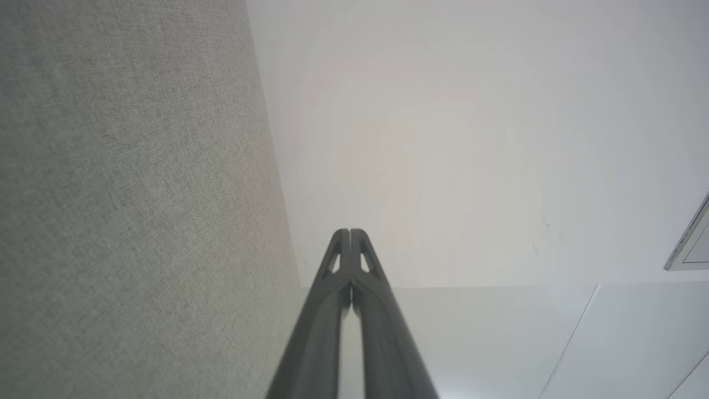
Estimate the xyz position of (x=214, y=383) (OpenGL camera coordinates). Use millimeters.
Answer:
(-114, -158, -217)

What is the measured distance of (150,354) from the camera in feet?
0.532

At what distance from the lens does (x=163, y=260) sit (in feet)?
0.579

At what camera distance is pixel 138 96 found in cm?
16.6

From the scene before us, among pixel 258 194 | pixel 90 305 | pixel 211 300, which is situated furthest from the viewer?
pixel 258 194

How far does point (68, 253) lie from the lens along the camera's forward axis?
123 millimetres

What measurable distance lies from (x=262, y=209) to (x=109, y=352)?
20.1 centimetres

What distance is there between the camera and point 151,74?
177 millimetres

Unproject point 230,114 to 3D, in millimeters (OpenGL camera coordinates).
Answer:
(-124, 77, -274)

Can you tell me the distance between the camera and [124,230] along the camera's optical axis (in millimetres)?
151

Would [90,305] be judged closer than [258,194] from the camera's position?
Yes

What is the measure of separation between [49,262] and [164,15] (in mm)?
180

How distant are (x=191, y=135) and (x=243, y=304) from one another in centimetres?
16.7

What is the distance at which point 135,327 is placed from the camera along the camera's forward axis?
154mm

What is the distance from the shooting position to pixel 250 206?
0.296m

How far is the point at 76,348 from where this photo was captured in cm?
12.3

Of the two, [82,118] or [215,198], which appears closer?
[82,118]

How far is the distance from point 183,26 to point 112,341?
22.7 cm

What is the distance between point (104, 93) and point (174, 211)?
0.083 m

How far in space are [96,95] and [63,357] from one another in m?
0.131

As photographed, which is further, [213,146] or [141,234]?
[213,146]

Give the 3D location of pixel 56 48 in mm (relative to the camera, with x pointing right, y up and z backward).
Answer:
(-141, 68, -120)

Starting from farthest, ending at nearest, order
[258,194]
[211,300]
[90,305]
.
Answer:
[258,194]
[211,300]
[90,305]
